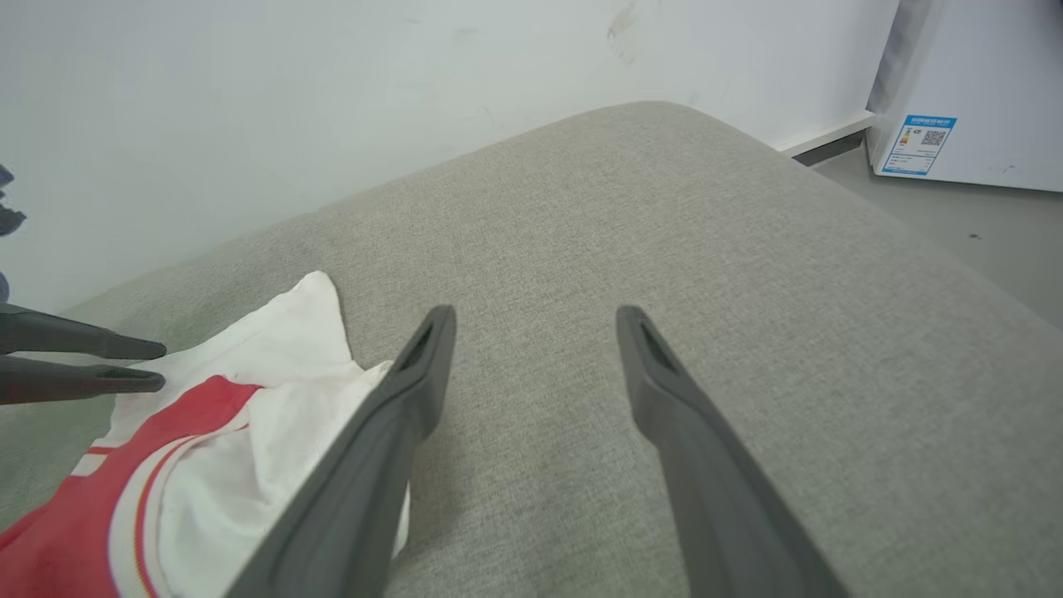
How much is the width of the label?
a: 0.07 meters
b: 0.16 meters
Answer:
a
How far away does the white appliance sit from the point where this was shot?
a: 0.07 meters
b: 0.57 meters
c: 0.28 meters
d: 0.14 meters
Answer:
b
nearer the camera? the label or the garment
a: the label
b: the garment
Answer:
b
